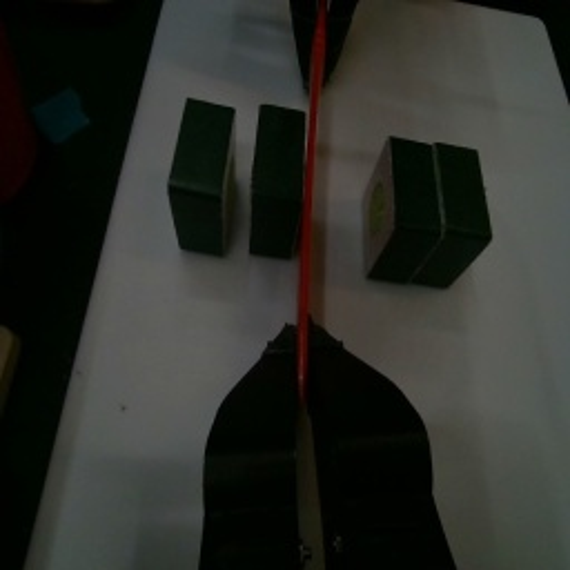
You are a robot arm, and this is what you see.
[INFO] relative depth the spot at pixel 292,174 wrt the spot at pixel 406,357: -2.1 cm.
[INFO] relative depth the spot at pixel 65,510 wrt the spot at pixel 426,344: -3.3 cm.
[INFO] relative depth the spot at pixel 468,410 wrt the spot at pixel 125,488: 2.2 cm.
